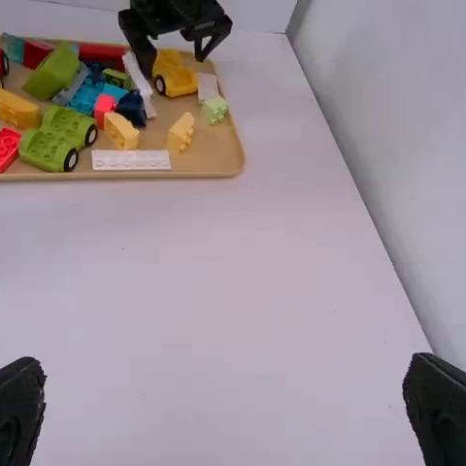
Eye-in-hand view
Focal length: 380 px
> How far past the fingertips, in the pointing direction, is the green car @ (51, 146)?
Roughly 0.368 meters ahead of the tips.
> Would you say the red block @ (0, 150) is less than 0.9 meters from the gripper's fingertips? Answer yes or no.
yes
> How far to the left or right of where the gripper is pointing is the green car @ (51, 146)?
For the green car @ (51, 146): 0.201 meters left.
